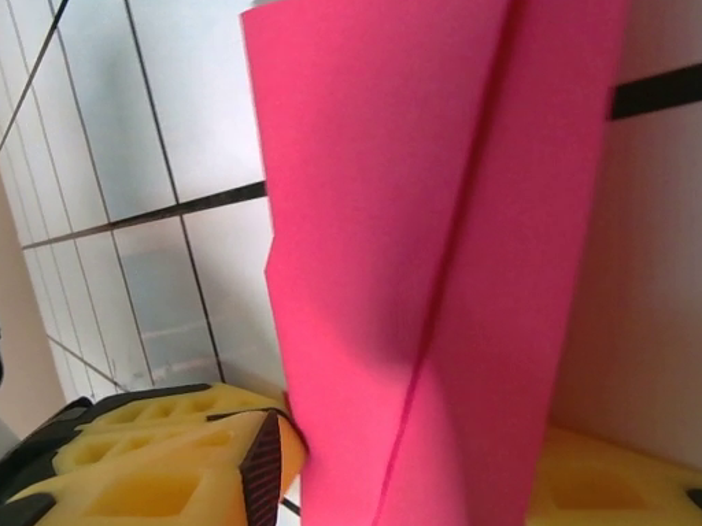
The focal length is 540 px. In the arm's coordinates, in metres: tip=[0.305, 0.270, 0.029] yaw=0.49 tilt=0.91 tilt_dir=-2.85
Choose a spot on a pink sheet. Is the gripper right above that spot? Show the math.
Pink sheet: pixel (432, 108)
Spot straight below the gripper: (408, 414)
Gap right in the image ≈ 0.003 m
Gap up in the image ≈ 0.054 m
Image right, in the arm's axes = (cos(yaw), sin(yaw)) = (cos(0.49), sin(0.49)) = (0.882, 0.471)
Image up, in the arm's axes = (-sin(yaw), cos(yaw)) = (-0.471, 0.882)
Move = gap right × image right + gap up × image up = 0.003 × (0.882, 0.471) + 0.054 × (-0.471, 0.882) = (-0.023, 0.049) m
Goal = tip + move = (0.305, 0.270) + (-0.023, 0.049) = (0.282, 0.319) m
Length of the move = √((-0.023)² + 0.049²) = 0.054 m
Lined up (within 0.02 m)? 0.054 ≥ 0.02, so no
